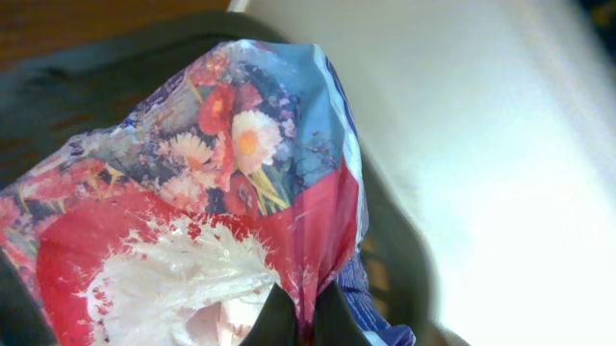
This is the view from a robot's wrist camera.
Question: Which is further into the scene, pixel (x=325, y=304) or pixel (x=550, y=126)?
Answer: Pixel (x=550, y=126)

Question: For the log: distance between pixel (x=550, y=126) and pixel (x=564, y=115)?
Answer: ~16 mm

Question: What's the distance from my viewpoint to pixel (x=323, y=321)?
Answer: ~65 mm

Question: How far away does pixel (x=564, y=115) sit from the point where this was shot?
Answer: ~305 mm

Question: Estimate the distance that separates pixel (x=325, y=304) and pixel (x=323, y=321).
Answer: ~7 mm

